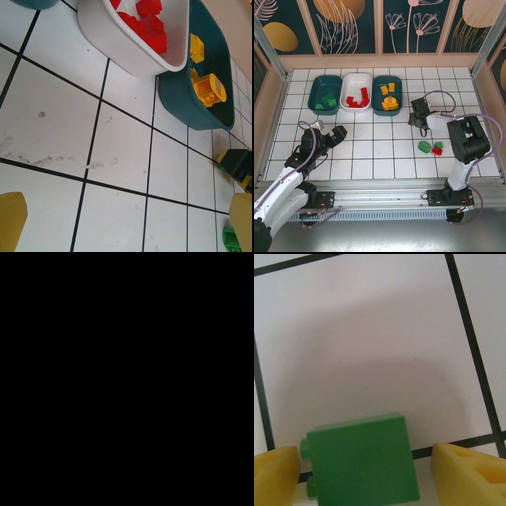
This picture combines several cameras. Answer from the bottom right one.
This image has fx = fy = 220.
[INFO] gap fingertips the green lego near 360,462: 0.013 m
